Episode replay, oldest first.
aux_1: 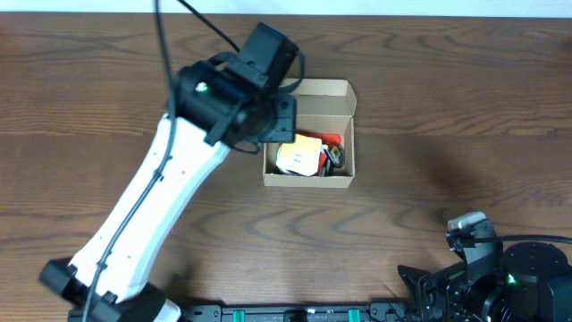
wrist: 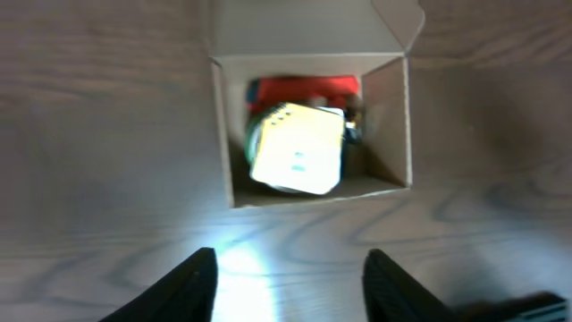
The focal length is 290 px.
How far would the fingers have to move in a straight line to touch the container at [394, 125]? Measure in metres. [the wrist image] 0.262 m
